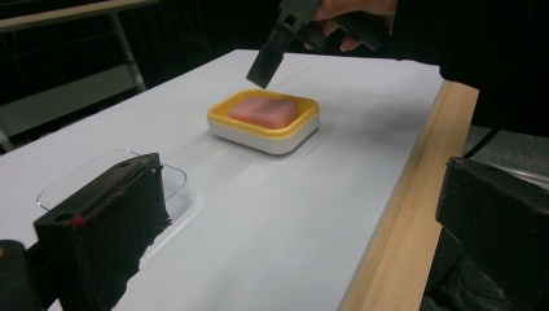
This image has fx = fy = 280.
Depth to the point at [368, 118], please. (in cm) Return JSON.

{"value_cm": 37.5}

What's the camera depth reading for the point at [501, 183], in cm? Return JSON.

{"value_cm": 7.0}

How far is the point at [381, 261] from me, looking through this camera, in cm? Return JSON.

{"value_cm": 22.2}

What's the depth of the point at [377, 271] in this frame, in cm? Return JSON.

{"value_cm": 21.6}

Is the point at [71, 55] nearer the camera than the point at [121, 196] is? Return JSON.

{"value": false}

